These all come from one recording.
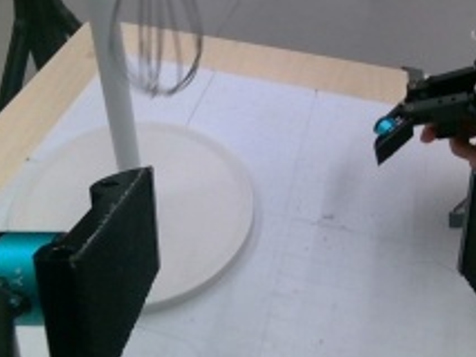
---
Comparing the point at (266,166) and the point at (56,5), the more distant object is the point at (56,5).
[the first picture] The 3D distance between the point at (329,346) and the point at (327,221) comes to 0.118 m.
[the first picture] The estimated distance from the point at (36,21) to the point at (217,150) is 1.058 m.
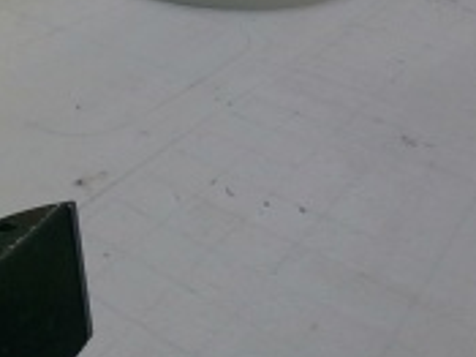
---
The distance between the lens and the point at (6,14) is 0.372 m.
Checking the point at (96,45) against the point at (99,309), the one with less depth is the point at (99,309).
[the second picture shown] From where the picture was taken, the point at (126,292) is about 0.199 m away.
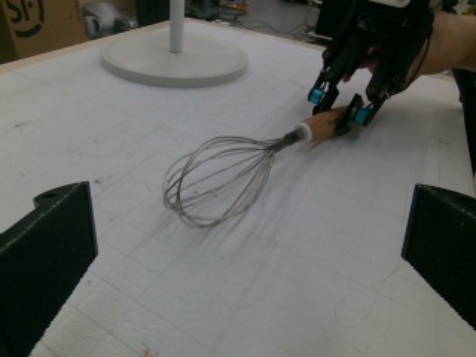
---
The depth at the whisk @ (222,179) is 0.258 m.
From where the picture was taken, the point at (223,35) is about 0.610 m away.
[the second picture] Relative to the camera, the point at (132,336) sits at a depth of 0.185 m.
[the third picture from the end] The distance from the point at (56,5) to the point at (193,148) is 1.035 m.
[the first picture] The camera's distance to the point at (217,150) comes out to 0.477 m.
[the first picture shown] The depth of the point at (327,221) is 0.435 m.
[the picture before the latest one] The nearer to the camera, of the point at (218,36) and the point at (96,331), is the point at (96,331).
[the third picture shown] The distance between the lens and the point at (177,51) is 0.456 m.
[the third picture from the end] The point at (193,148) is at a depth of 0.478 m.
